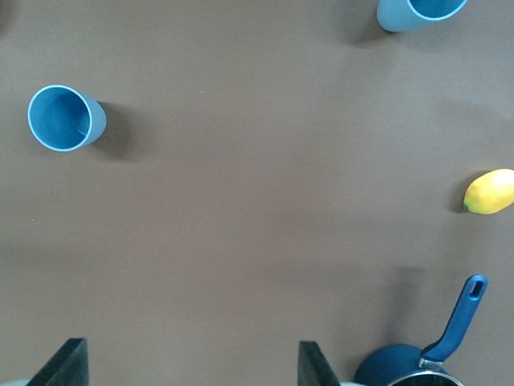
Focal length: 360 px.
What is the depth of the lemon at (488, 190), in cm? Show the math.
Real size ≈ 6.5 cm
Edge pixels: (488, 172), (488, 214)
Apparent size = 214 - 172 = 42 px
Depth = focal length · real size / apparent size = 360 · 6.5 / 42 = 55.7 cm
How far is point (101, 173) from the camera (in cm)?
55.9
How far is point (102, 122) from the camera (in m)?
0.510
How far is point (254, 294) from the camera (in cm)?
61.4
